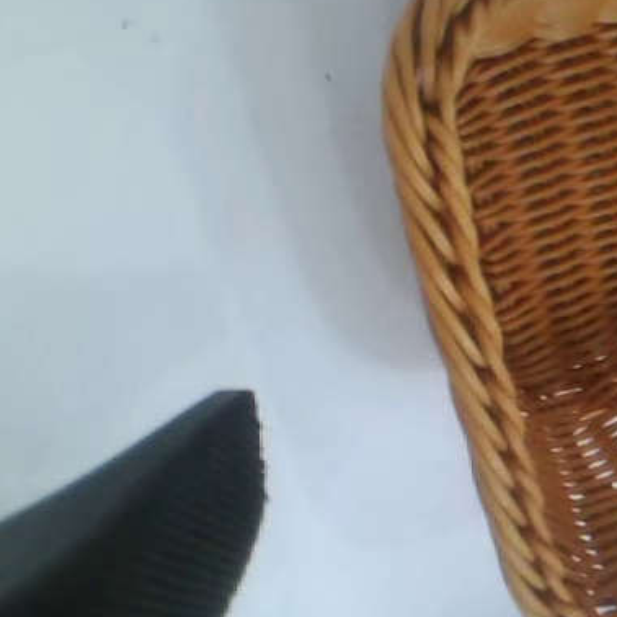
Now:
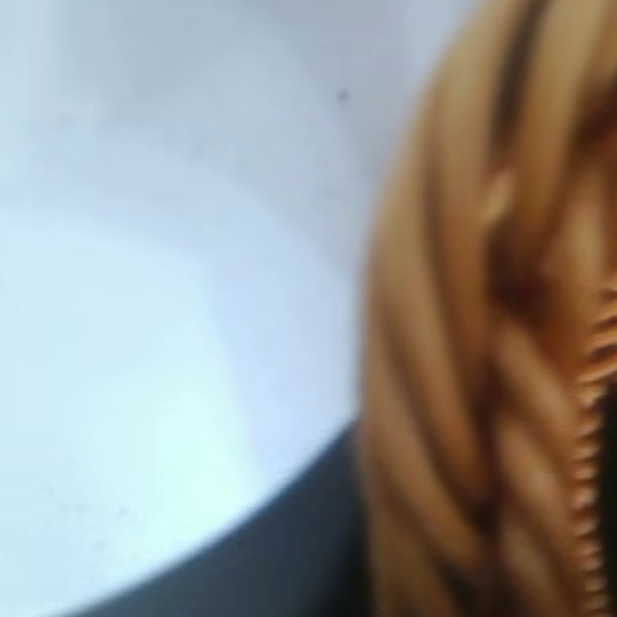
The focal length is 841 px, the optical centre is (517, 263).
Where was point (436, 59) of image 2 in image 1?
[369, 47]
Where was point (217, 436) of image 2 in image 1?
[285, 284]
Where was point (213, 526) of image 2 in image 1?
on the gripper
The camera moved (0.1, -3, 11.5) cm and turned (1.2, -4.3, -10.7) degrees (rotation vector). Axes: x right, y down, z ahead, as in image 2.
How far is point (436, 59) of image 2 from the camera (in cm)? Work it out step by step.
In image 1: (369, 47)
Lens distortion: small
Without the rotation = (369, 47) rotated by (-1.2, 4.3, 10.7) degrees = (474, 50)
Parallax in x = 474 - 436 = 38 px
Pixels from centre = 474 - 517 = -43 px
Depth = (focal length * move right - pixels from centre * move ahead) / parallax = (841 * 0.1 - (-43) * 11.5) / 38 = (84.1 - (-494.5)) / 38 = 578.6 / 38 = 15.2 cm
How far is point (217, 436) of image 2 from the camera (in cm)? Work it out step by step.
In image 1: (285, 284)
Lens distortion: small
Without the rotation = (285, 284) rotated by (-1.2, 4.3, 10.7) degrees = (350, 264)
Parallax in y = 264 - 436 = -172 px
Pixels from centre = 264 - 263 = 1 px
Depth = (focal length * move down - pixels from centre * move ahead) / parallax = (841 * (-3) - 1 * 11.5) / (-172) = (-2523 - 11.5) / (-172) = -2534.5 / (-172) = 14.7 cm
